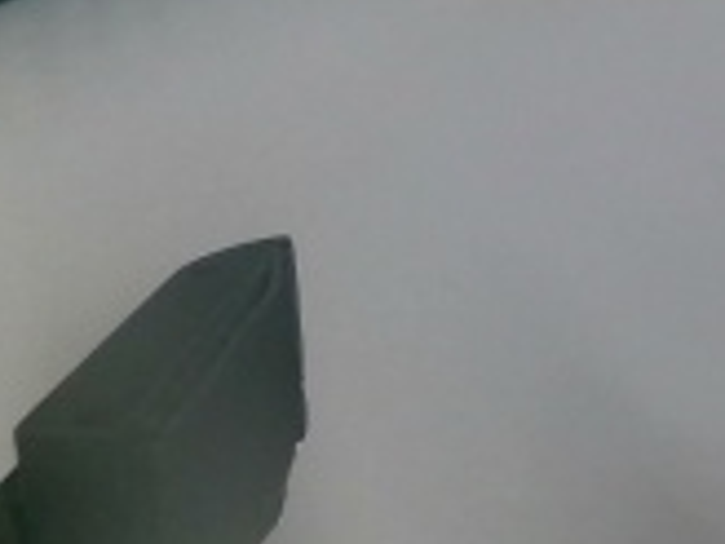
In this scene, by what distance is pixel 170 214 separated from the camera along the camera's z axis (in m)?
0.22

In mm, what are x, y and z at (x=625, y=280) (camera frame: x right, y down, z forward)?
(52, 2, 183)

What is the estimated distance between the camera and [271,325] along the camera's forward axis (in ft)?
0.30

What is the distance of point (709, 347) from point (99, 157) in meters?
0.15

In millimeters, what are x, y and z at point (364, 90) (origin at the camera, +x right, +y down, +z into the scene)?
(1, -44, 234)

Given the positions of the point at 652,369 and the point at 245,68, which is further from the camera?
the point at 245,68

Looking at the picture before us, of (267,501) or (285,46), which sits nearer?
(267,501)

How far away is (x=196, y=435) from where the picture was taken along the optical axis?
7.5 cm

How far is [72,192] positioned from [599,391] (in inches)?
5.11

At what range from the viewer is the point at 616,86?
21.7cm

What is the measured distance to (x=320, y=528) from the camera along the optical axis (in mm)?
168

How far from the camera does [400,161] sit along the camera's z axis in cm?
21.7

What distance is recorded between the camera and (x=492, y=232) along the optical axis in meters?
0.20

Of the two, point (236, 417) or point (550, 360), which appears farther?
point (550, 360)

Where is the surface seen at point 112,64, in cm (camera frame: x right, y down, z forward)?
(-6.2, -5.3, 26.0)

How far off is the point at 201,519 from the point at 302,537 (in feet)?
0.31

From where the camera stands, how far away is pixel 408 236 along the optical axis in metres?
0.20

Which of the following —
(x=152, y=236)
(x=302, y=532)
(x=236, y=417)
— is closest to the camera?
(x=236, y=417)

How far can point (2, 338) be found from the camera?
0.21 m

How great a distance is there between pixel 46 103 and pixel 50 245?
0.05m

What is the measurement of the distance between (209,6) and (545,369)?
0.15 metres

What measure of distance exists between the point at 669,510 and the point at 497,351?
4.4 centimetres

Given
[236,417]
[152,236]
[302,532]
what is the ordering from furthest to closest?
1. [152,236]
2. [302,532]
3. [236,417]
